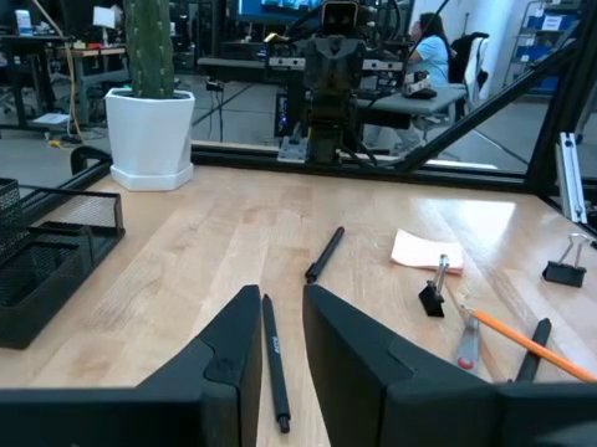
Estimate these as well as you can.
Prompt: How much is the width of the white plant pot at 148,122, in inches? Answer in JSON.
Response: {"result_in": 4.7}

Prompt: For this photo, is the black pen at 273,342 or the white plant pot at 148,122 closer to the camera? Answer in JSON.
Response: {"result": "black pen"}

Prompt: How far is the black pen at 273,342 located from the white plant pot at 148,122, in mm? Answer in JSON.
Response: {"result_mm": 381}

